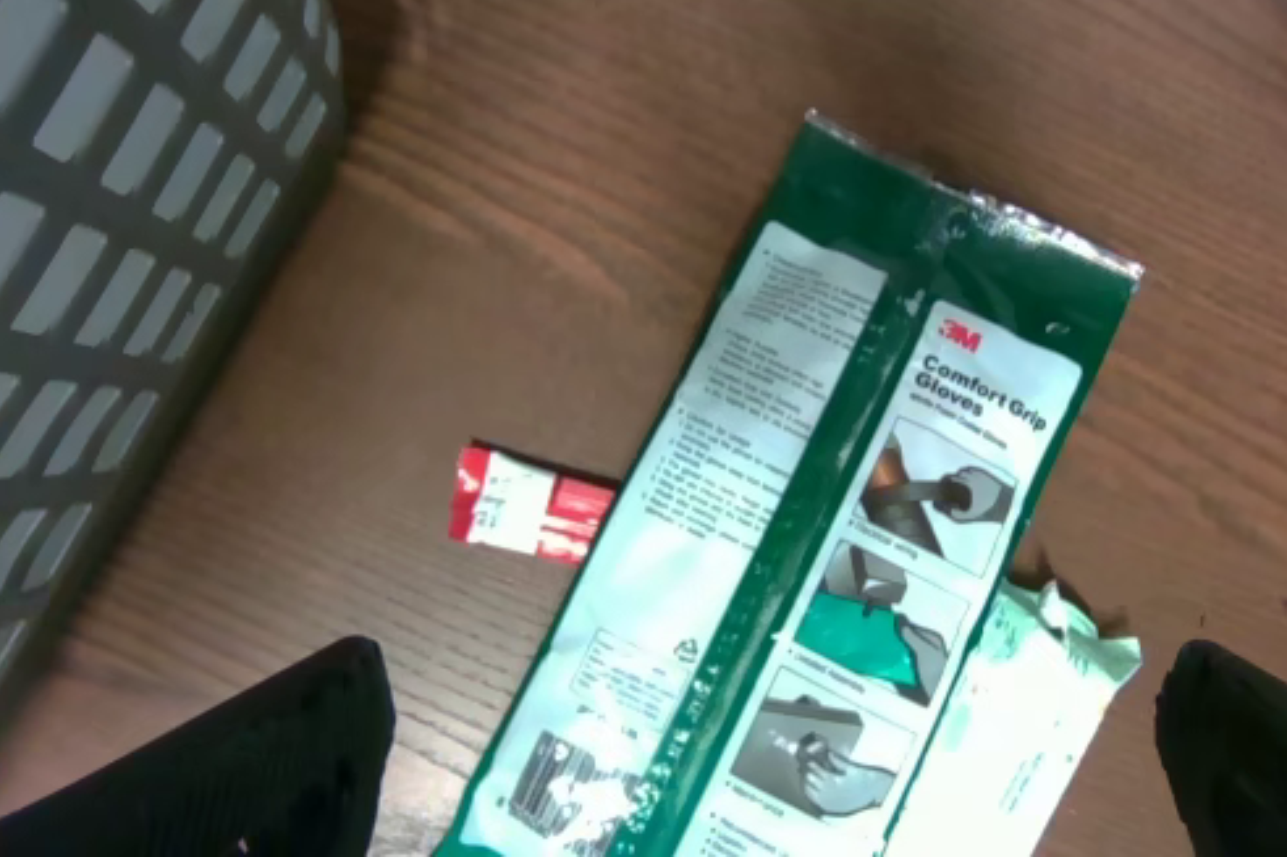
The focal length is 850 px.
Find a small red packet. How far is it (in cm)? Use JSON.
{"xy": [533, 507], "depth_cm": 30.4}
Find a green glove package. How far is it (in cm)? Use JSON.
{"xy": [719, 729], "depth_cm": 28.3}
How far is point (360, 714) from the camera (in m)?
0.092
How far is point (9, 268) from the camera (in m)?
0.168
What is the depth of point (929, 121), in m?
0.346
